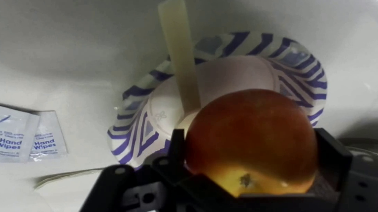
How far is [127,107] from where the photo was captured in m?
0.14

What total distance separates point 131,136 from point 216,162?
64 mm

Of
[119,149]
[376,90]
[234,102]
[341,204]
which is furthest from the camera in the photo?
[376,90]

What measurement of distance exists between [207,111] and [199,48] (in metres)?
0.04

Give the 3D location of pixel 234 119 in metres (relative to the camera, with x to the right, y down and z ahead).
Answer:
(0.024, 0.007, 0.131)

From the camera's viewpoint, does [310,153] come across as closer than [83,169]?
Yes

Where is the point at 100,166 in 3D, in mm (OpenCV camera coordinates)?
(-80, 55, 233)

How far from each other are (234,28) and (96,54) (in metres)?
0.08

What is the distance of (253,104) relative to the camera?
134 millimetres

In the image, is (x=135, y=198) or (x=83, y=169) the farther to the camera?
(x=83, y=169)

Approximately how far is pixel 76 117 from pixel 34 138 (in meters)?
0.04

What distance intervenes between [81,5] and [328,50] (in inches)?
6.49

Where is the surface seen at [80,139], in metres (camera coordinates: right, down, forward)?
(-0.085, 0.026, 0.203)

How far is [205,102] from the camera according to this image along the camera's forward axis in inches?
7.65

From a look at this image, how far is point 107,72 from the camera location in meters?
0.16

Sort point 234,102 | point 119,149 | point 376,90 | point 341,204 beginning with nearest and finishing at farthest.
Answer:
point 341,204, point 234,102, point 119,149, point 376,90

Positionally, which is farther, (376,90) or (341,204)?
(376,90)

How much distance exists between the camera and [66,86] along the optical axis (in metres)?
0.16

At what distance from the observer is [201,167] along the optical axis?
135 millimetres

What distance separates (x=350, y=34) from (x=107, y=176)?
0.592 feet

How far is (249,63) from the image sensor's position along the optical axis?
175 millimetres

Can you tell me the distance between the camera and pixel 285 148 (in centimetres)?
12.3

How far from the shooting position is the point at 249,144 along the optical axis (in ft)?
0.41
